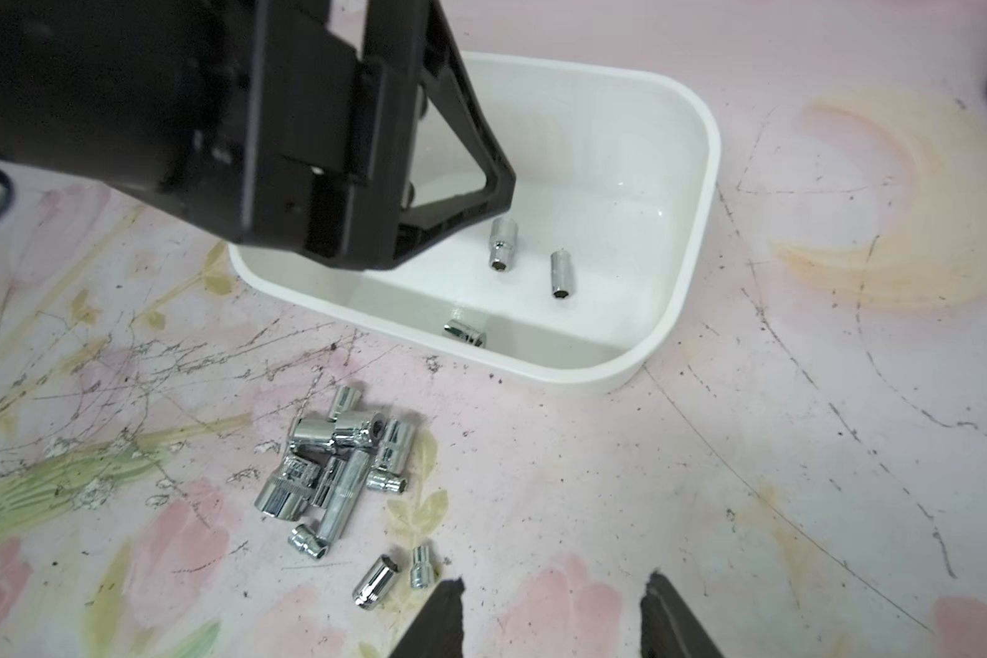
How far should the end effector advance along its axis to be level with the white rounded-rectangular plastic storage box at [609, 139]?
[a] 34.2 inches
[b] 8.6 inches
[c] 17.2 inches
[b] 8.6 inches
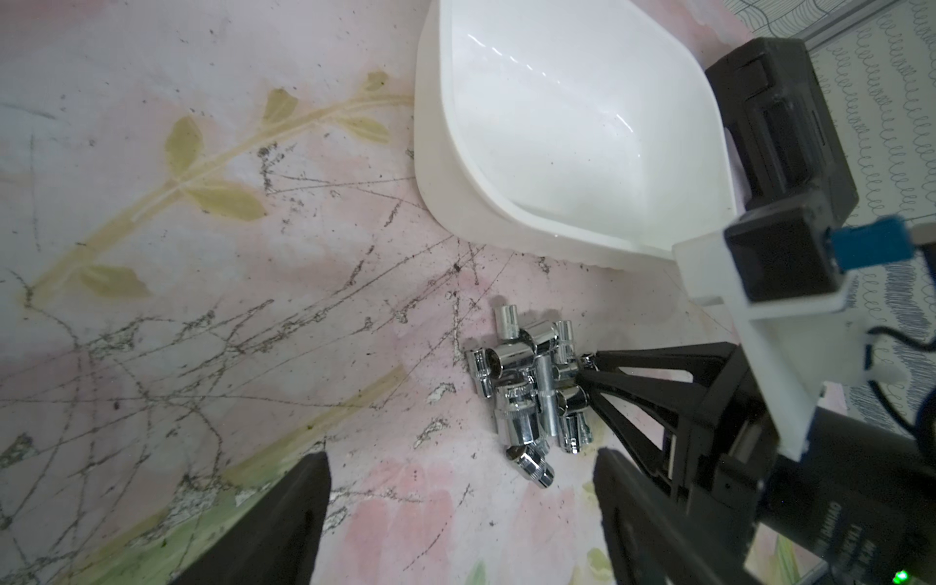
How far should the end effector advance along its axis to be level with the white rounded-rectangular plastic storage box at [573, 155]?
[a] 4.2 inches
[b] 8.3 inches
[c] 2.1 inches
[b] 8.3 inches
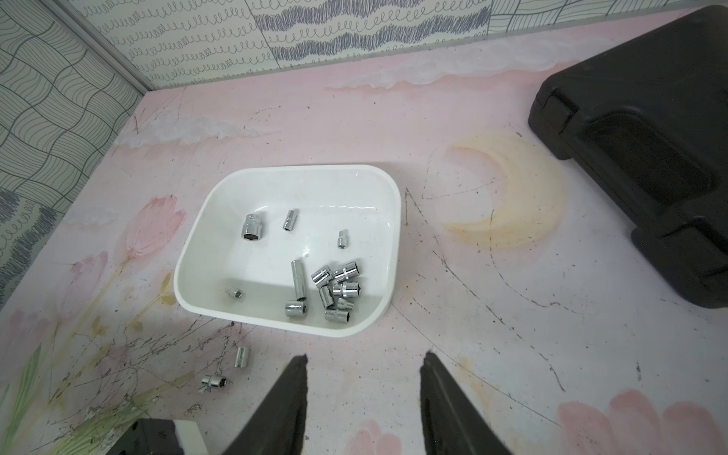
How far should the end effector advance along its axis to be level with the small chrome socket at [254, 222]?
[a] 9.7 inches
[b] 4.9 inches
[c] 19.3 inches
[a] 9.7 inches
